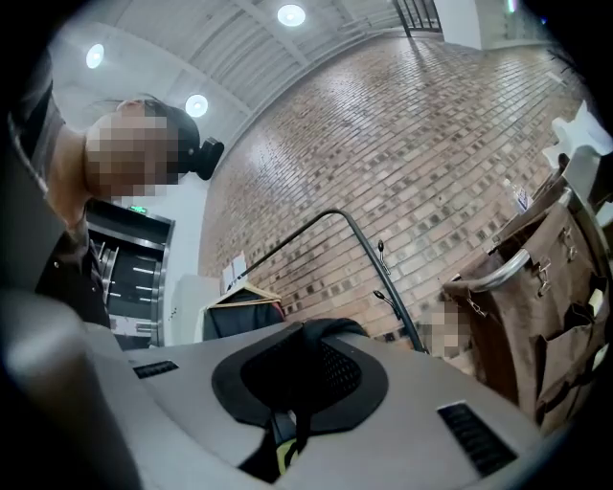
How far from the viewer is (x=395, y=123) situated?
2.470 feet

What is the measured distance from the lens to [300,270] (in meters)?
0.907

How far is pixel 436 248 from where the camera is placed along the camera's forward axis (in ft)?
1.694

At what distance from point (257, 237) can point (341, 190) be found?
0.821 metres

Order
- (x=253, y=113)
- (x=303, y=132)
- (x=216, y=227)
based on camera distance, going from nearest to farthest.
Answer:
(x=303, y=132), (x=216, y=227), (x=253, y=113)

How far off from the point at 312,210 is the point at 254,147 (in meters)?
1.926

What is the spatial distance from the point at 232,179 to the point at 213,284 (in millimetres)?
1722

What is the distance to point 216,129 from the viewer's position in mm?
2856

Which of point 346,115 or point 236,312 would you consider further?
point 346,115

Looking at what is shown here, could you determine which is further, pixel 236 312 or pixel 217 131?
pixel 217 131

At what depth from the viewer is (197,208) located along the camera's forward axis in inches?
103.97

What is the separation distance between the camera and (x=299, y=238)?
976 millimetres

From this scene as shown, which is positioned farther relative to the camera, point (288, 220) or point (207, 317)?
point (288, 220)

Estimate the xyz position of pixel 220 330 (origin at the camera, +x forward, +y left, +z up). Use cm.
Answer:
(64.6, 46.6, -46.7)

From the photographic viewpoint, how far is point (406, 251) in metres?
0.592

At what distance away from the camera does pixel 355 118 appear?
0.970 meters

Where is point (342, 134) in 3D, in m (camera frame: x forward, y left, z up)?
(1.004, -0.288, 0.900)

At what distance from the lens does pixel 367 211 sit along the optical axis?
750 millimetres

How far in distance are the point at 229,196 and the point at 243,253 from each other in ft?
3.890

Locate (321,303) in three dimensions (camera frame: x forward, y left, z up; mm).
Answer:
(769, -78, -332)

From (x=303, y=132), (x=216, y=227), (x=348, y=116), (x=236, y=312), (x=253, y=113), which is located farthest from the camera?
(x=253, y=113)

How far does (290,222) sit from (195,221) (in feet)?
8.304

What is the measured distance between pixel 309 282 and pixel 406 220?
0.623 m
